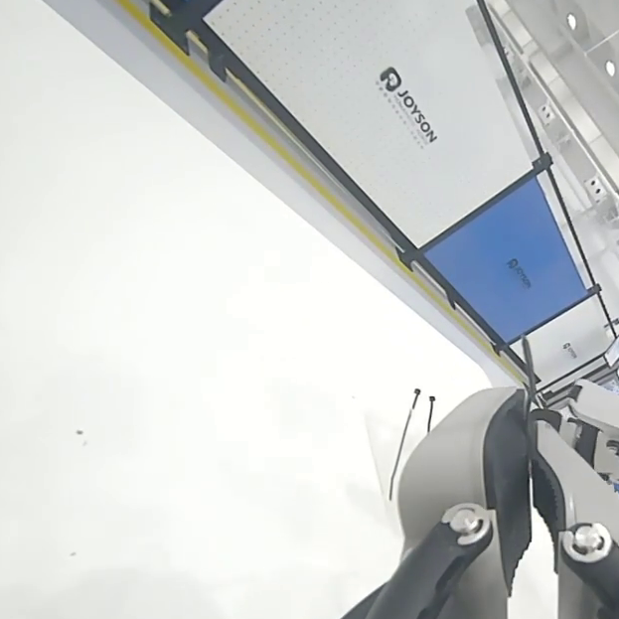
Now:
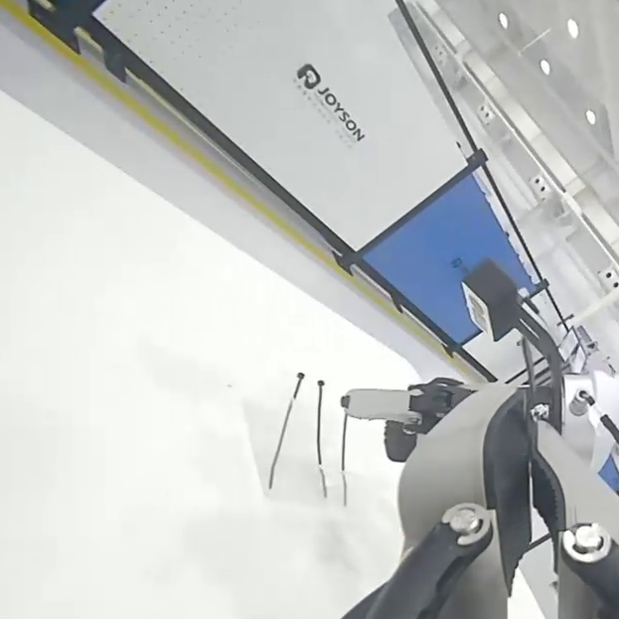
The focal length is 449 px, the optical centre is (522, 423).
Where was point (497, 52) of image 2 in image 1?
[563, 52]
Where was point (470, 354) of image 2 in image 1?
[516, 353]
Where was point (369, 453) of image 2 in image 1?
hidden
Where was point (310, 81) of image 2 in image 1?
[391, 84]
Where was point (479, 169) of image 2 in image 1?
[543, 172]
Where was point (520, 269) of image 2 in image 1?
[573, 273]
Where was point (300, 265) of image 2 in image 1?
[367, 261]
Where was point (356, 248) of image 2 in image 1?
[418, 245]
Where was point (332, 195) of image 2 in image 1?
[401, 194]
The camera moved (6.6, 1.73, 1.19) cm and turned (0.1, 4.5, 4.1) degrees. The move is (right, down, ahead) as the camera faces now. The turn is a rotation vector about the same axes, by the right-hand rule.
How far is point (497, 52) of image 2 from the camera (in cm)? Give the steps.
Match in image 1: (563, 52)
Lens distortion: small
With the camera's turn undone = (563, 52) rotated by (-0.1, -4.5, -4.1) degrees = (501, 53)
Parallax in x = 501 - 497 = 4 px, too small to triangulate
Estimated depth ≈ 524.2 cm
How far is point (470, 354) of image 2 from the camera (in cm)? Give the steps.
Match in image 1: (516, 353)
Lens distortion: small
With the camera's turn undone = (516, 353) rotated by (-0.1, -4.5, -4.1) degrees = (476, 355)
Parallax in x = 476 - 470 = 6 px, too small to triangulate
Estimated depth ≈ 366.2 cm
